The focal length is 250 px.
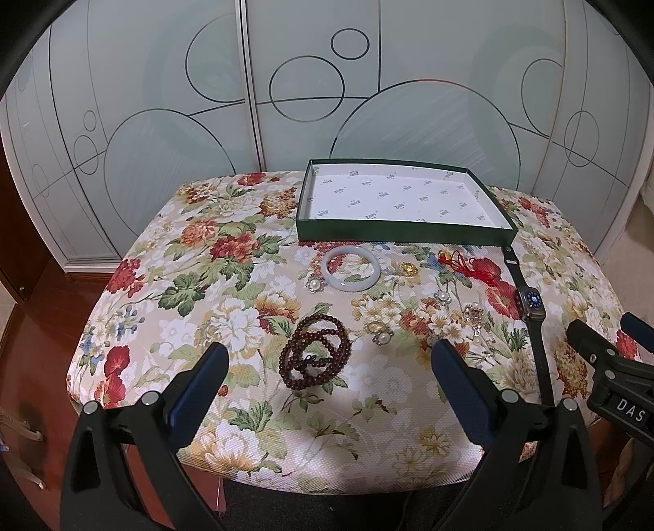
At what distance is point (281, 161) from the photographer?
1.686 feet

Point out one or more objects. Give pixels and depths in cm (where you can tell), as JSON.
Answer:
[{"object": "white bangle", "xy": [350, 272]}, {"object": "black smartwatch", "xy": [531, 304], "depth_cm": 22.5}, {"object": "dark bead bracelet", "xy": [315, 355]}, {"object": "green box", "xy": [404, 235], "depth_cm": 31.5}, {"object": "red tassel charm", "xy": [470, 265], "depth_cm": 29.6}, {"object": "floral cloth", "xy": [212, 294], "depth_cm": 27.3}]

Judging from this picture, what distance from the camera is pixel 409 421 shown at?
6.96 inches

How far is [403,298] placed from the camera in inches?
10.38

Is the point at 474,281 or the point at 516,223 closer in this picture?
the point at 474,281

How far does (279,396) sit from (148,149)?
661mm

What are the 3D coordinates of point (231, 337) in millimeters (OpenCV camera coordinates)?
(-100, 64, 235)

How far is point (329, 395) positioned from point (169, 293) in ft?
0.78

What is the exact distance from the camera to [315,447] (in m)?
0.17

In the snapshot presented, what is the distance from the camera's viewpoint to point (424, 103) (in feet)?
1.29

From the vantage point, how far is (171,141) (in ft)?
1.49

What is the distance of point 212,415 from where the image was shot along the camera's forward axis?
0.588 ft

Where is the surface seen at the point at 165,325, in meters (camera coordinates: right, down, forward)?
(-0.193, 0.060, 0.244)

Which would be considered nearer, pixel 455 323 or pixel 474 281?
pixel 455 323

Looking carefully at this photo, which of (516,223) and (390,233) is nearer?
(390,233)

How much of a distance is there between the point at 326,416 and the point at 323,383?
30 mm

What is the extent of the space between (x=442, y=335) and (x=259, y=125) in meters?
0.51

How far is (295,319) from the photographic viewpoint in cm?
25.1
